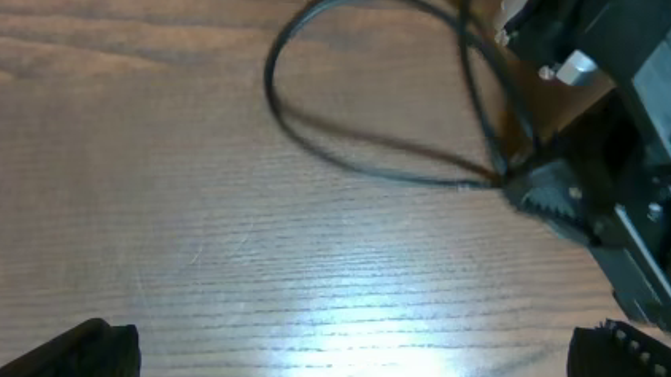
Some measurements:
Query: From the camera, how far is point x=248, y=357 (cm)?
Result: 29.8
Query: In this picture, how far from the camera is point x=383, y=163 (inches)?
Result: 11.1
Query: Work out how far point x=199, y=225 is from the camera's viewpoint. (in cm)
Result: 28.4
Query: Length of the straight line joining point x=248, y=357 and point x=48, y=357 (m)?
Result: 0.227
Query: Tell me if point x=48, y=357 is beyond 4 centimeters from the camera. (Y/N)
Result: Y
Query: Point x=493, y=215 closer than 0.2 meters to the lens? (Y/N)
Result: N
